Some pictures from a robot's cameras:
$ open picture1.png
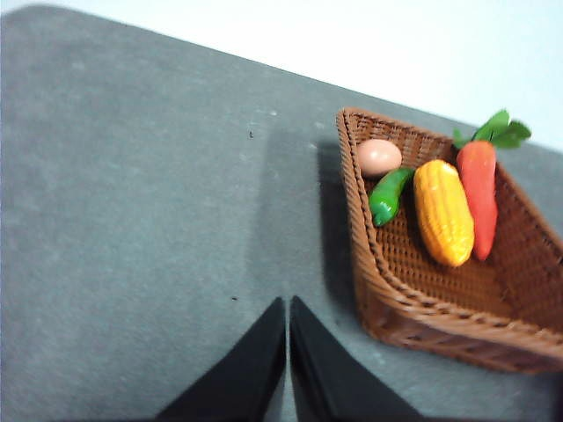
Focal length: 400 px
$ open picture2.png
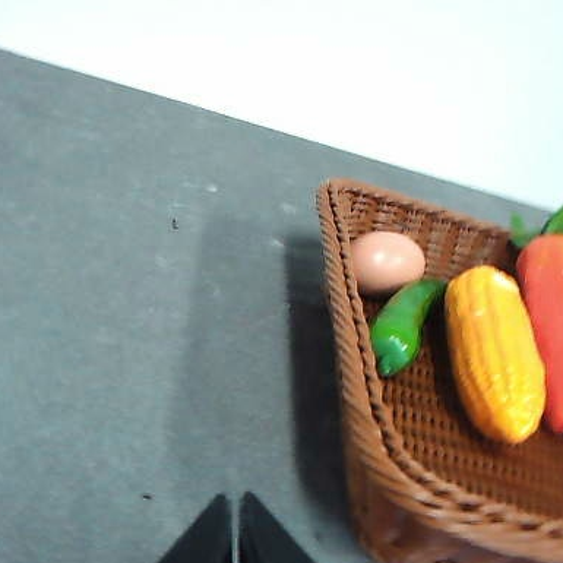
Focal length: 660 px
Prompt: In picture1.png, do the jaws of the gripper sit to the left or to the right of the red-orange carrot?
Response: Left

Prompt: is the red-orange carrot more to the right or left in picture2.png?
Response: Right

